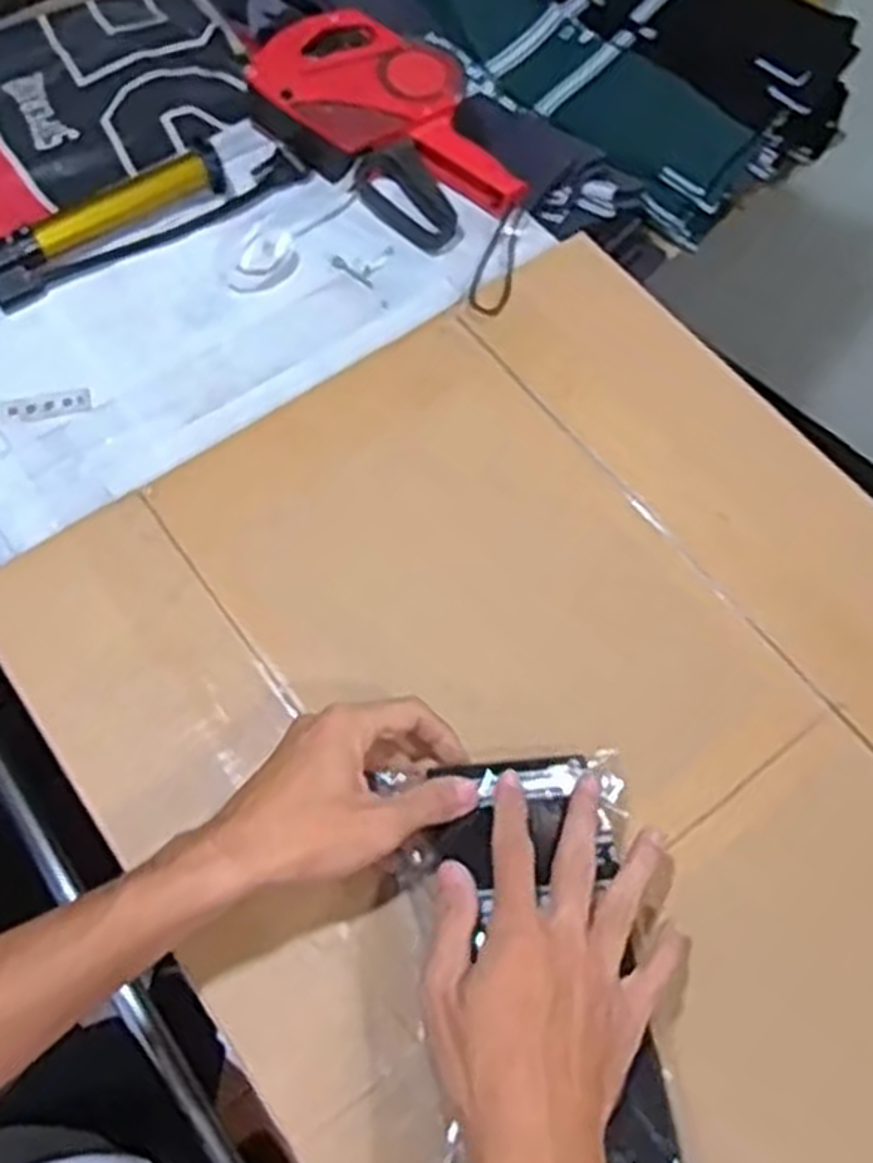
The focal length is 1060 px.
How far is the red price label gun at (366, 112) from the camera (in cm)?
80.0
